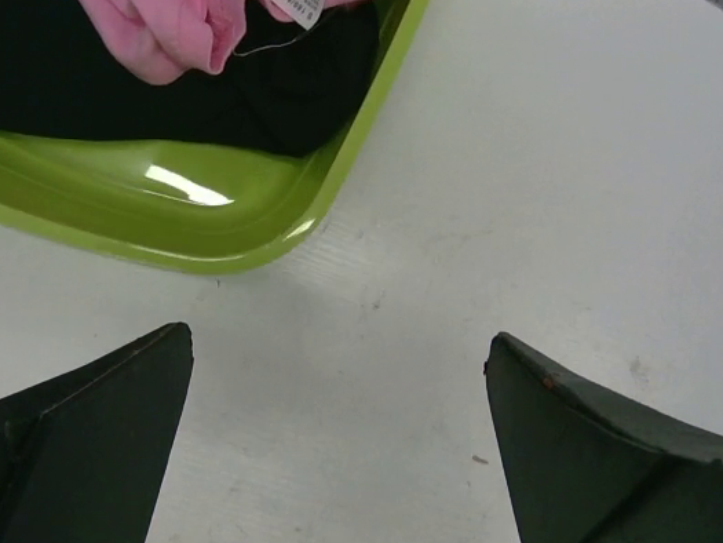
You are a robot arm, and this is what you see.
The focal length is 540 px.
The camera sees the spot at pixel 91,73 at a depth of 273 millimeters.
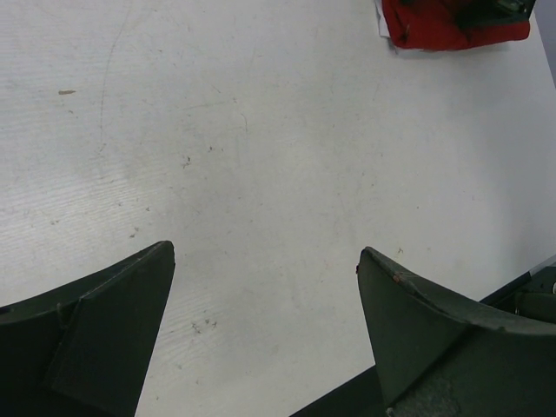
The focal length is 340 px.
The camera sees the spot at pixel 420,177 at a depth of 428 millimeters.
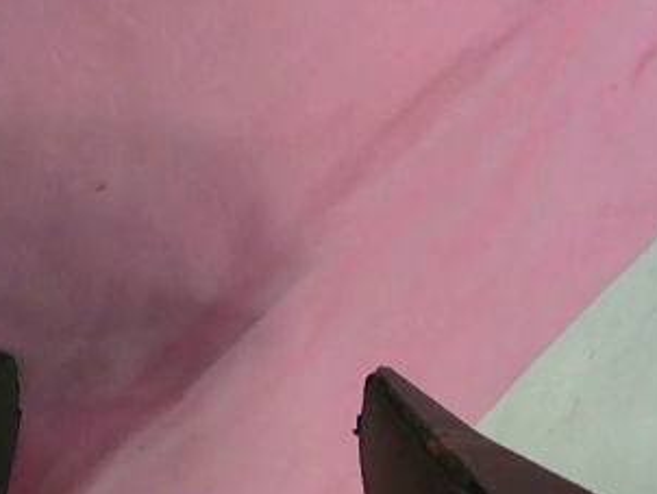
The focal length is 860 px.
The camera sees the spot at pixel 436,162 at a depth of 202 millimeters.
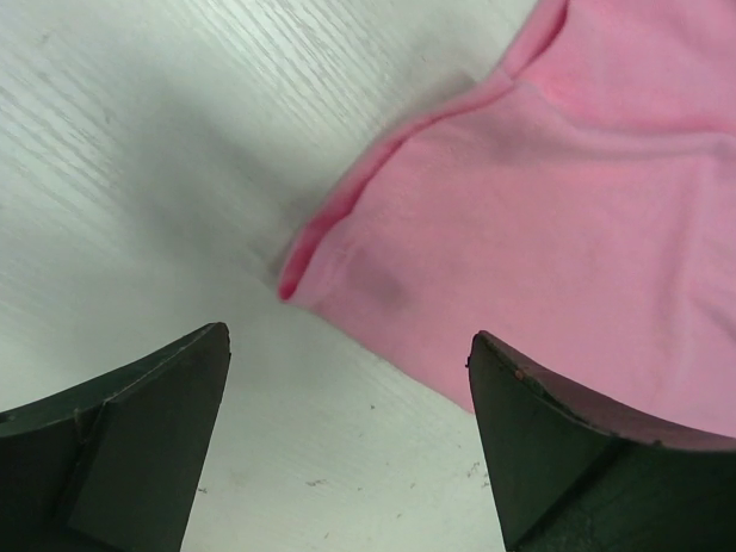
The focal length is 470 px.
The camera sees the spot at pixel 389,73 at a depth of 160 millimeters.
